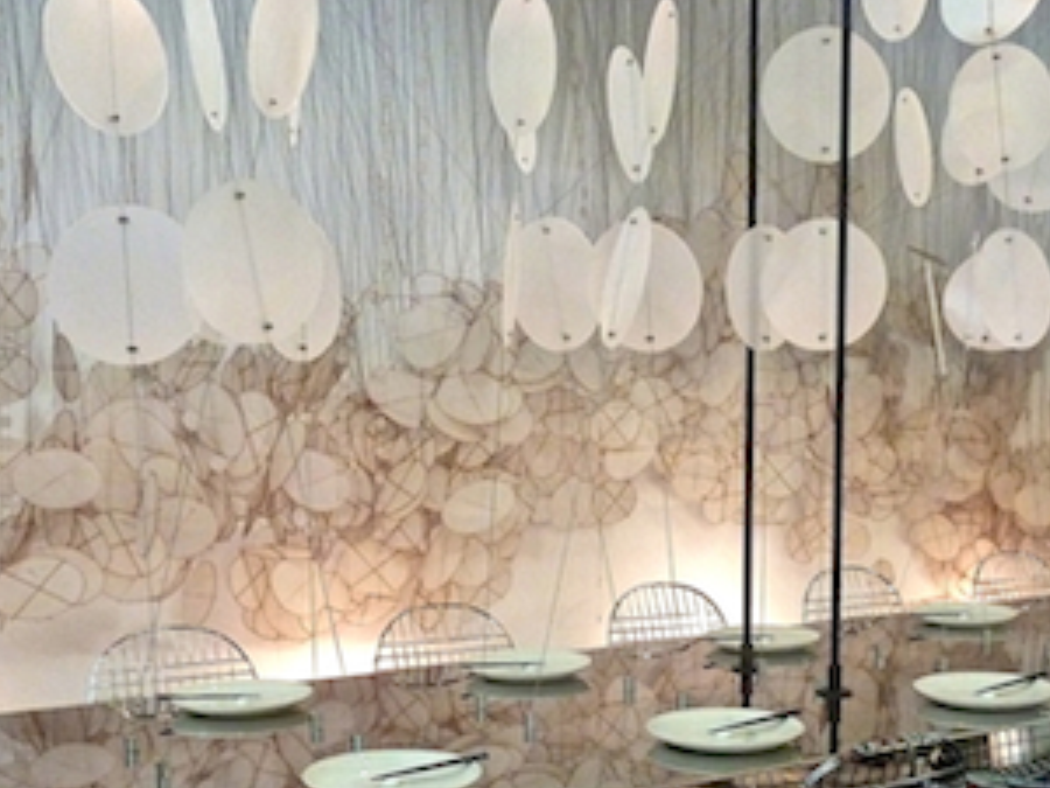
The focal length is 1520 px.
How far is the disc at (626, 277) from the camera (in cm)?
270.0
